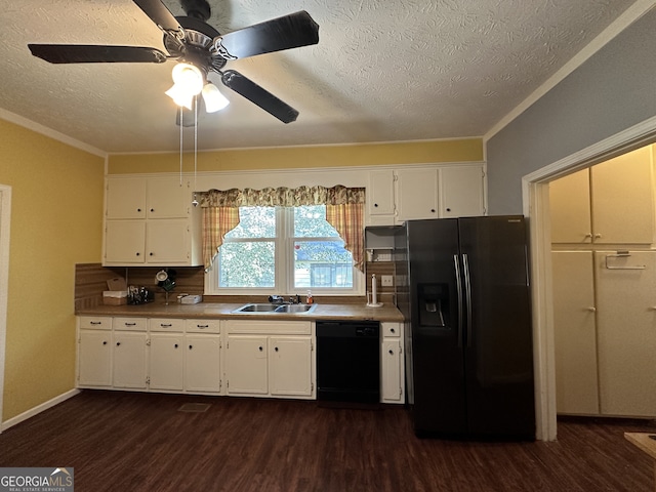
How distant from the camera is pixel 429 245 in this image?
2230 millimetres

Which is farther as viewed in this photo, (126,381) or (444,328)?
(126,381)

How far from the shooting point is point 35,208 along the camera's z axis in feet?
8.20

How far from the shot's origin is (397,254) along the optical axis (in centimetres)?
287

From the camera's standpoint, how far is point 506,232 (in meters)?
2.14

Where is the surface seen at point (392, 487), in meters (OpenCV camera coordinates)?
(0.39, 1.47, 1.71)

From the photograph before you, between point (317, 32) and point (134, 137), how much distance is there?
2573 mm

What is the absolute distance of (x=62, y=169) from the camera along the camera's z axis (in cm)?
273

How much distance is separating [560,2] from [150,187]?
142 inches

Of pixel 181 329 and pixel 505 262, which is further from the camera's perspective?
pixel 181 329

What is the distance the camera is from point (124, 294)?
3.14 meters

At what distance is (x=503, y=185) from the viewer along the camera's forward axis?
99.0 inches

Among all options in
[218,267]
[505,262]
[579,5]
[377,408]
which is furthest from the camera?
[218,267]

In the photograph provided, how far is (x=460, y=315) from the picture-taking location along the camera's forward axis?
2.13 meters

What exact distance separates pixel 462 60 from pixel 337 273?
7.27 feet

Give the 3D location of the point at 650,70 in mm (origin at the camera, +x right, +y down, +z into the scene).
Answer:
(1489, -812, 1297)

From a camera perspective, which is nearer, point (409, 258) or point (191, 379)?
point (409, 258)

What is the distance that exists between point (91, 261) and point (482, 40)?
3935 mm

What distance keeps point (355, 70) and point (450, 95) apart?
0.79 m

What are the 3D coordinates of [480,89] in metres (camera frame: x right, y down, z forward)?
(1.08, -1.11, 2.00)

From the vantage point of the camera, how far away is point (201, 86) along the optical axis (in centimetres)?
134

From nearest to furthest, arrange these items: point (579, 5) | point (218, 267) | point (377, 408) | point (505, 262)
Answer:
point (579, 5), point (505, 262), point (377, 408), point (218, 267)

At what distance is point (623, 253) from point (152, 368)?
4.34m
